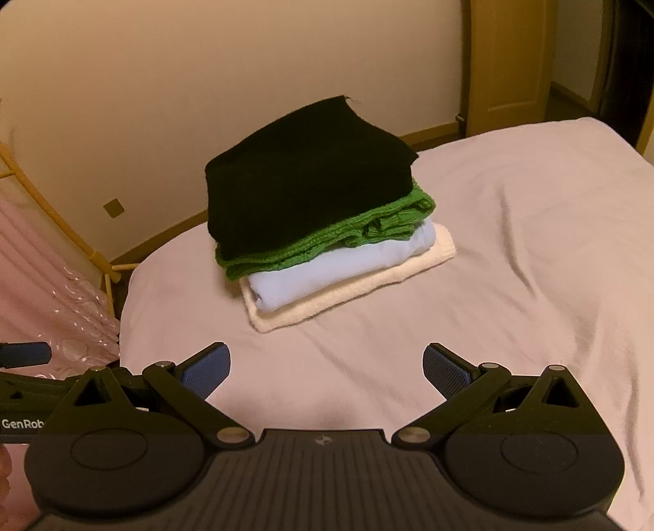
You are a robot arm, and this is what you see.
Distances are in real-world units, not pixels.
Prompt: How far would I have to move to get from the spot at (x=145, y=325) to the spot at (x=331, y=54) in a straight line?
Response: 130.0 cm

Prompt: How far would I have to move to get from the spot at (x=509, y=75) to the spot at (x=310, y=306) in a straight line?
Response: 182.1 cm

Prompt: How far would I have to move to get from the spot at (x=468, y=115) to the spot at (x=120, y=238) in a straight line?
Response: 206.9 cm

